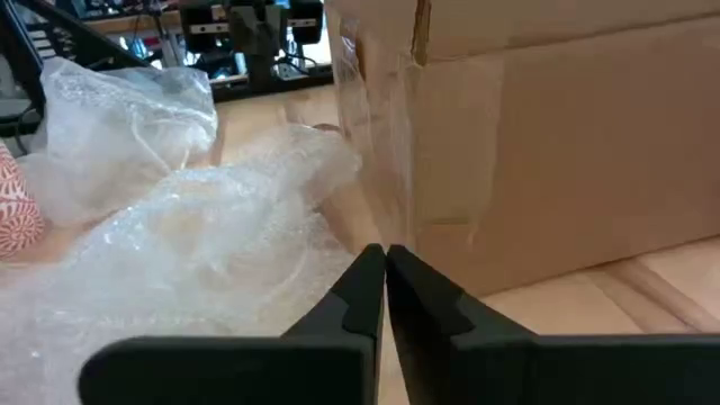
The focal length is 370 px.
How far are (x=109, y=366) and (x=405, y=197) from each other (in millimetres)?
174

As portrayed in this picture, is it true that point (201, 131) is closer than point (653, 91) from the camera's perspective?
No

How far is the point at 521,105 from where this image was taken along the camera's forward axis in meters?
0.171

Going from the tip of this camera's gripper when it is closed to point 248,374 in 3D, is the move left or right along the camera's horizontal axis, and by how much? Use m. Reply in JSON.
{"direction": "left", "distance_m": 0.022}

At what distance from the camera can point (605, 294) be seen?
241mm

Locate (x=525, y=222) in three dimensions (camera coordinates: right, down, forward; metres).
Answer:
(0.098, 0.011, 0.216)

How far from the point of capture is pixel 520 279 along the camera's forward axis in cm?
24.6

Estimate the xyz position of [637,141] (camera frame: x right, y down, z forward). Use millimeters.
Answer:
(153, -35, 200)

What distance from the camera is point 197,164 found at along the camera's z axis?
43.4cm

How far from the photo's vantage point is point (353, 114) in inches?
12.66

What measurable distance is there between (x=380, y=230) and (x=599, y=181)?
0.513 ft

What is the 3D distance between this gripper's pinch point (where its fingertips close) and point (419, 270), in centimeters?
2.4

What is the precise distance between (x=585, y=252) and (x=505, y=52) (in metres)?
0.161

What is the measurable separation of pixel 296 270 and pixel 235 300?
0.048 metres

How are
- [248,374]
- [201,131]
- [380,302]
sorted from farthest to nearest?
[201,131]
[380,302]
[248,374]

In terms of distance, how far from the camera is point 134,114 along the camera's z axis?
0.388 metres

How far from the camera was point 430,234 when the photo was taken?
0.205 m

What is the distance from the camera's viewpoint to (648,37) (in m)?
0.166

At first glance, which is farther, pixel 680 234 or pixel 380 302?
pixel 680 234

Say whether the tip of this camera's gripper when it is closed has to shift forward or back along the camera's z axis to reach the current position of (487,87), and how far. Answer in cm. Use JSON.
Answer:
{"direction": "forward", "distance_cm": 5.3}

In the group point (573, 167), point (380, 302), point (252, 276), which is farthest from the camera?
point (252, 276)

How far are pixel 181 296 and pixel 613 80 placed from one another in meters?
0.293

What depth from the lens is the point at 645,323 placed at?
22.1 centimetres

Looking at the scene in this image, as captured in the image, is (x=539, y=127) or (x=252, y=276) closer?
(x=539, y=127)

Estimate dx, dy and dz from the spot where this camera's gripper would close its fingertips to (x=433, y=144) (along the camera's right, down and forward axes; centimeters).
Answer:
(2.4, -4.6, 6.1)

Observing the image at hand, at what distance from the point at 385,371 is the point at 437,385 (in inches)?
6.18

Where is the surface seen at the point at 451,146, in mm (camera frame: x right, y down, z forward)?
(44, -27, 176)
